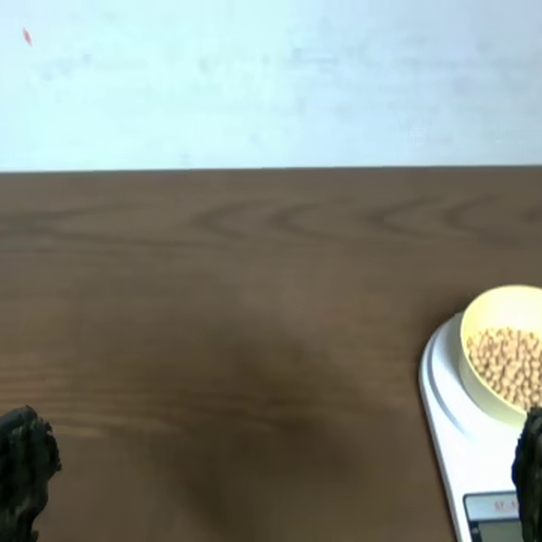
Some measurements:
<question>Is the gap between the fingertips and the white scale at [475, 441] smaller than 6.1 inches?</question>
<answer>no</answer>
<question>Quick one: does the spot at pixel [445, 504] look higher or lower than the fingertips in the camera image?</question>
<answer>lower</answer>
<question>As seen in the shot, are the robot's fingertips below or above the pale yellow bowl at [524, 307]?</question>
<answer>below</answer>
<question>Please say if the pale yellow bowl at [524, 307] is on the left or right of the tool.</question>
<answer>right</answer>
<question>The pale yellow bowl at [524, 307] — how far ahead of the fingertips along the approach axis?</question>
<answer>11.1 inches</answer>
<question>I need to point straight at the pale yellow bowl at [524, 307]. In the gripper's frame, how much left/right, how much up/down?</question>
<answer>right by 7.7 inches and down by 5.2 inches</answer>
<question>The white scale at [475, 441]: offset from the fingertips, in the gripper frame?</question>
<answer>right by 5.5 inches, down by 8.1 inches and forward by 8.0 inches</answer>
